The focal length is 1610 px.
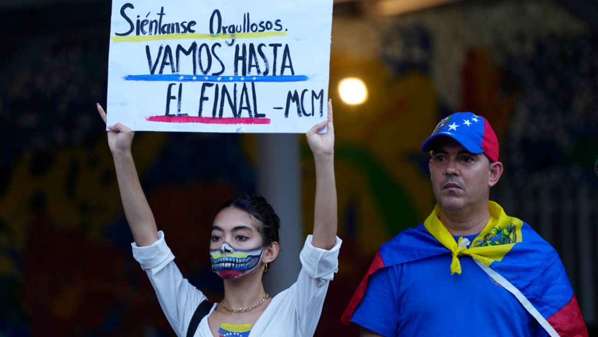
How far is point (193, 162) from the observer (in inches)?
623

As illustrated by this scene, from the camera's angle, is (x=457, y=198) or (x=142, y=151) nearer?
(x=457, y=198)

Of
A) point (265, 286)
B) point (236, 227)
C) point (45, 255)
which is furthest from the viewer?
point (45, 255)

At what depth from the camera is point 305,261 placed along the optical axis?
5371 mm

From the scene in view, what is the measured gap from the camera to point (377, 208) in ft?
52.6

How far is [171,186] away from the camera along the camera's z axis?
1566 centimetres

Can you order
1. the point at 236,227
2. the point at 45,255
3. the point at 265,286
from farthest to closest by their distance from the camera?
1. the point at 45,255
2. the point at 265,286
3. the point at 236,227

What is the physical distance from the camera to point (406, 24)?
16.6 metres

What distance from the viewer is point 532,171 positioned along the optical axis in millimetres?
16500

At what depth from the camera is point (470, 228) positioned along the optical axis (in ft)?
19.4

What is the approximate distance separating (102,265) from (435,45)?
13.5 ft

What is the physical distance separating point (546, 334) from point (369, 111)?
1061cm

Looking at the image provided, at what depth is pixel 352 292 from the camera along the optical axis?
51.9 feet

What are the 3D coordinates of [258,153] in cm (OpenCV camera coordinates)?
(-28, -10, 1105)

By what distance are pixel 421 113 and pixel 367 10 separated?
4.34ft

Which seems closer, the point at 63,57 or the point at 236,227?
the point at 236,227

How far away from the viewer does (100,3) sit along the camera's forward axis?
43.5 feet

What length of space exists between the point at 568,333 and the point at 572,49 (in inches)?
449

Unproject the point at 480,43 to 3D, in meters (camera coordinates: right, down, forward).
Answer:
(1.90, -1.30, 16.75)

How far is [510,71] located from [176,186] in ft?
12.2

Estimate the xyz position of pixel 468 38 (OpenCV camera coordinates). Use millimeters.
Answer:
(1768, -1358, 16766)

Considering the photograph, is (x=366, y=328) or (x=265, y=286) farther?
(x=265, y=286)

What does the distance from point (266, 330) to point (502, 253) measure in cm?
92
